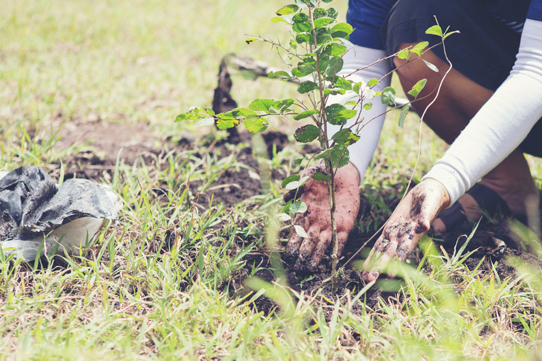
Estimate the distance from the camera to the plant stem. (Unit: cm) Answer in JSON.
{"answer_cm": 68.3}
